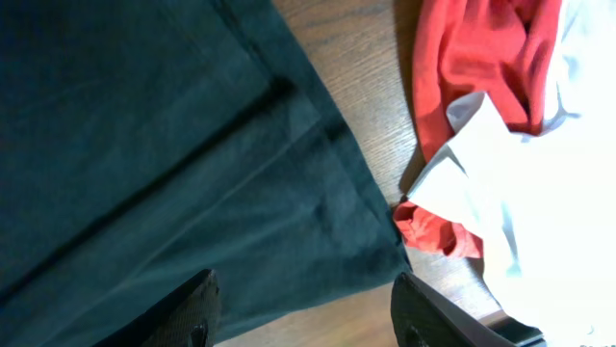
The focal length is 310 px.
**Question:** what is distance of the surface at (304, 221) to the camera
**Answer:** About 23.4 centimetres.

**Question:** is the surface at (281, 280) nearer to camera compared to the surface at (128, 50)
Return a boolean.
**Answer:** False

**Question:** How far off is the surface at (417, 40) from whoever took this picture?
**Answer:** About 17.8 centimetres.

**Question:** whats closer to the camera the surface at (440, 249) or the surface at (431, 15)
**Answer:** The surface at (431, 15).

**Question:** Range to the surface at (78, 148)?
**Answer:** About 19.9 centimetres.

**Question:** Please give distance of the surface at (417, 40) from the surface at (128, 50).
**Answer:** About 16.6 centimetres.

